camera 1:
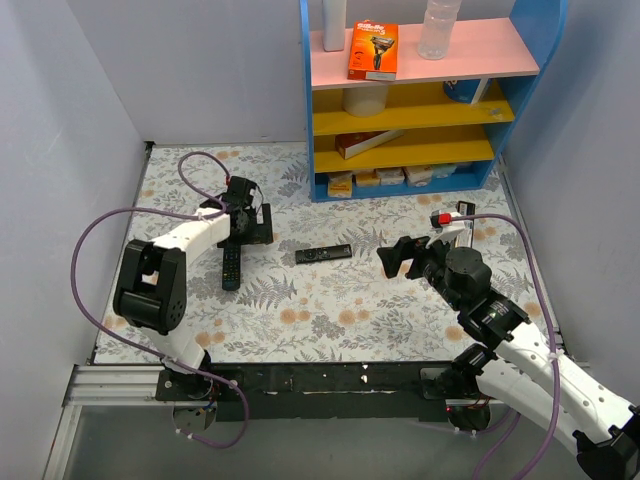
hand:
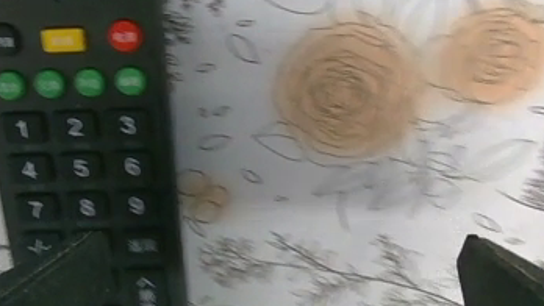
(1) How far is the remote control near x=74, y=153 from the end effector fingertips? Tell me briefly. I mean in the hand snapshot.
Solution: approx 58 millimetres
